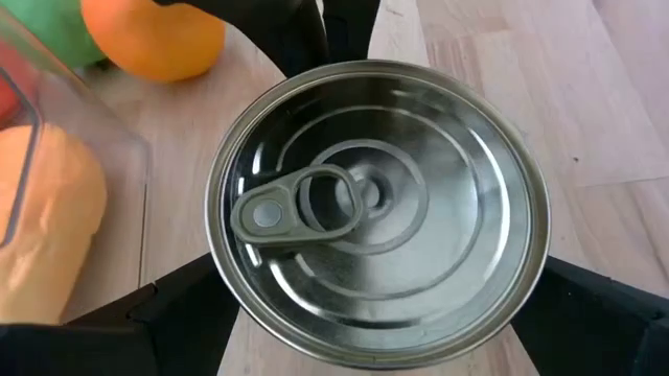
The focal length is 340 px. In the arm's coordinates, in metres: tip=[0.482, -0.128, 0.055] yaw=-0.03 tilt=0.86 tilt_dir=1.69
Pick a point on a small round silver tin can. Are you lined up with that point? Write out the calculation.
Small round silver tin can: at (384, 297)
Going straight down, the gripper lands at: (368, 250)
Error right in the image ≈ 0.005 m
Error up in the image ≈ -0.019 m
Image right, in the arm's axes = (cos(yaw), sin(yaw)) = (cos(-0.03), sin(-0.03)) = (1.000, -0.030)
Image up, in the arm's axes = (-sin(yaw), cos(yaw)) = (0.030, 1.000)
Move = error right × image right + error up × image up = 0.005 × (1.000, -0.030) + (-0.019) × (0.030, 1.000) = (0.004, -0.019) m
Target = tip + move = (0.482, -0.128) + (0.004, -0.019) = (0.486, -0.147) m
Length of the move = √(0.004² + (-0.019)²) = 0.019 m
Lined up (within 0.02 m)? 0.019 < 0.02, so yes
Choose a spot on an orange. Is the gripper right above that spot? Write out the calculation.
Orange: at (161, 41)
Going straight down, the gripper lands at: (368, 250)
Error right in the image ≈ -0.111 m
Error up in the image ≈ 0.129 m
Image right, in the arm's axes = (cos(yaw), sin(yaw)) = (cos(-0.03), sin(-0.03)) = (1.000, -0.030)
Image up, in the arm's axes = (-sin(yaw), cos(yaw)) = (0.030, 1.000)
Move = error right × image right + error up × image up = -0.111 × (1.000, -0.030) + 0.129 × (0.030, 1.000) = (-0.107, 0.132) m
Target = tip + move = (0.482, -0.128) + (-0.107, 0.132) = (0.375, 0.004) m
Length of the move = √((-0.107)² + 0.132²) = 0.170 m
Lined up (within 0.02 m)? 0.170 ≥ 0.02, so no
